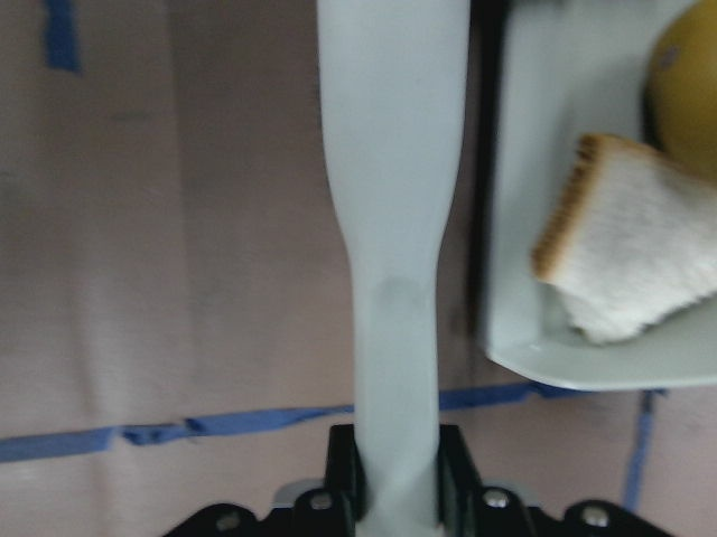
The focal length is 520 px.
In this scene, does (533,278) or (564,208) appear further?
(533,278)

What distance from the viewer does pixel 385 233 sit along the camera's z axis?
0.457 feet

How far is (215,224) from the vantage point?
0.623 ft

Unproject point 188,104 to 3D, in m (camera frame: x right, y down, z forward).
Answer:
(-0.059, -0.057, 0.179)

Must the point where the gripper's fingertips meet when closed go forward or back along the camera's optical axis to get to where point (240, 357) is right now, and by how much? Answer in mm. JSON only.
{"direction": "forward", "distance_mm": 44}

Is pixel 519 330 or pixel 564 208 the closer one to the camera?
pixel 564 208

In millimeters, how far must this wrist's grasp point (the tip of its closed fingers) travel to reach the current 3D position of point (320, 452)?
70

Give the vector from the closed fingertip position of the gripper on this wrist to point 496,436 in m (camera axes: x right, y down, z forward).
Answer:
(0.049, 0.018, 0.076)

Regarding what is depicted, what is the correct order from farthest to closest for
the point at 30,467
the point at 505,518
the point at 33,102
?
the point at 30,467 > the point at 33,102 > the point at 505,518

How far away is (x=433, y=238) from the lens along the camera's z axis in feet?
0.466

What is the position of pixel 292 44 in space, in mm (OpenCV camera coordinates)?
(-24, -78, 179)

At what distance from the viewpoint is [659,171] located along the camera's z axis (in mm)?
176

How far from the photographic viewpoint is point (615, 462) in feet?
0.829

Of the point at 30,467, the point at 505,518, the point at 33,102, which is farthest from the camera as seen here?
the point at 30,467

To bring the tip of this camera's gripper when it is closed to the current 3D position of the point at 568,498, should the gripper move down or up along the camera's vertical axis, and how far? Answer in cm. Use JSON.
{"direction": "down", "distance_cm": 5.4}

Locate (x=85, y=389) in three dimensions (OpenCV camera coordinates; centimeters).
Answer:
(-10.4, 4.5, 19.5)

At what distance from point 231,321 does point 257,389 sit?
0.101 feet

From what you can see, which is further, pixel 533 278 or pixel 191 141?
pixel 533 278

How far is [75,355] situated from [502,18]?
20.0cm

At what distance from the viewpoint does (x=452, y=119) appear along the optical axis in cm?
13.5

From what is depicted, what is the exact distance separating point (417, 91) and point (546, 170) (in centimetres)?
9.4

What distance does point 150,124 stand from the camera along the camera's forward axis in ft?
0.585

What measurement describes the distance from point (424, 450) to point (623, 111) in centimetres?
15.6

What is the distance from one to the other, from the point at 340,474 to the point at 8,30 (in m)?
0.170

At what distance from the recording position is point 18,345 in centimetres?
18.7

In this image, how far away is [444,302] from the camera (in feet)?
0.702

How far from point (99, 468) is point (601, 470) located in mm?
226
